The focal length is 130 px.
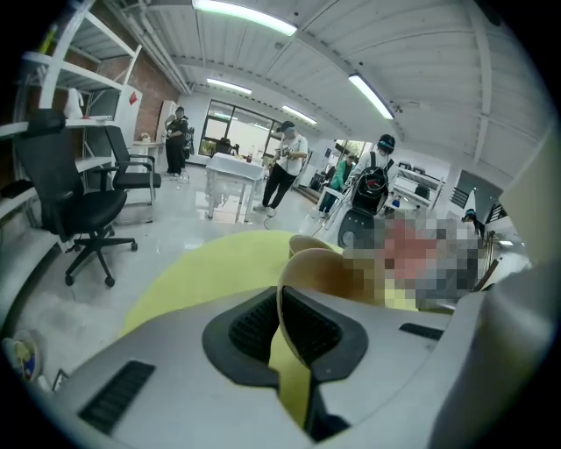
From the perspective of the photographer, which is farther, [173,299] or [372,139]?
[372,139]

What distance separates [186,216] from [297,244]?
5.905 feet

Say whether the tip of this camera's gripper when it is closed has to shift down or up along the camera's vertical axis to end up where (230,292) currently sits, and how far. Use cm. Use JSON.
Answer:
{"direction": "down", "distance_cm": 5.2}

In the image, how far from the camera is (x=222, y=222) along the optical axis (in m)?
1.706

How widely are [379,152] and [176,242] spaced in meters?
2.244

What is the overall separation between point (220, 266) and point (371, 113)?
4.220 m

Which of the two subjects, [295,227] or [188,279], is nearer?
[188,279]

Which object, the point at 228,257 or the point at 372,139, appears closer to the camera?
the point at 228,257

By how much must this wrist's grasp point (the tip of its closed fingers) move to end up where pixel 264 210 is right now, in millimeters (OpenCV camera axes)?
(-294, -242, 2349)

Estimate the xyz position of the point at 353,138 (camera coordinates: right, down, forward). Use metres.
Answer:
(2.908, -3.222, 4.325)

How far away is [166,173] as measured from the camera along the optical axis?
8.926 ft

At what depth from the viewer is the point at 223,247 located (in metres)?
0.245

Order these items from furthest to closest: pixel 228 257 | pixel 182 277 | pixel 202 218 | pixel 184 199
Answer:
pixel 184 199 > pixel 202 218 > pixel 228 257 > pixel 182 277

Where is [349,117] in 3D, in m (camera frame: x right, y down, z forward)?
(2.101, -3.109, 3.128)

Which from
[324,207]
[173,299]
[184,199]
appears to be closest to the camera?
[173,299]

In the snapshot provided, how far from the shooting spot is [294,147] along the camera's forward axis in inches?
73.36

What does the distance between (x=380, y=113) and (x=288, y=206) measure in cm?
324.5

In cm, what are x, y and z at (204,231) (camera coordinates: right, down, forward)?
(-86.8, 12.8, 141.8)

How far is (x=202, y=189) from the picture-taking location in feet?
8.134

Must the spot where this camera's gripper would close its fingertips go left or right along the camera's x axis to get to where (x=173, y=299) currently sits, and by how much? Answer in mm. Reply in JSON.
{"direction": "left", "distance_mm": 145}

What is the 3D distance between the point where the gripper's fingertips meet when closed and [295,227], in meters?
2.204

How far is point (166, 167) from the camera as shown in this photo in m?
2.832

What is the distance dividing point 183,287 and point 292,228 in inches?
82.11

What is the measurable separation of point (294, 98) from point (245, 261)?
4501 mm

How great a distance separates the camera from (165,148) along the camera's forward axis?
250.1 cm

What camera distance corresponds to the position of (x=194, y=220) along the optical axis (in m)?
1.530

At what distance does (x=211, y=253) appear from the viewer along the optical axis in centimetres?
22.2
